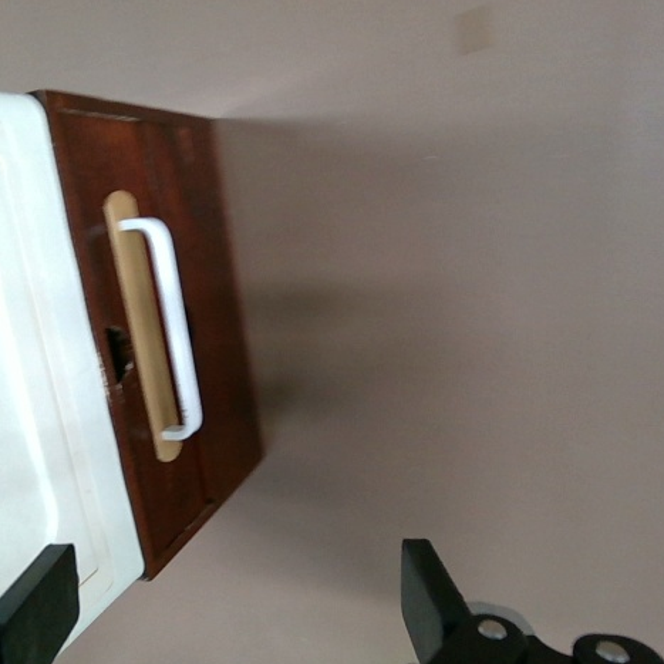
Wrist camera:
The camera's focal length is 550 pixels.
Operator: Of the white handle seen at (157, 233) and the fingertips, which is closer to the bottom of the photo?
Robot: The fingertips.
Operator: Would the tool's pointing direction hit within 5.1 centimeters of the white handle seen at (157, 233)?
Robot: No.
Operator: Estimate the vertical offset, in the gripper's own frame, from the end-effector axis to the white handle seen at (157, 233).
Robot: 9.3 centimeters up.
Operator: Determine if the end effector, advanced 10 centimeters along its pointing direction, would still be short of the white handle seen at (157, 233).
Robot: Yes.
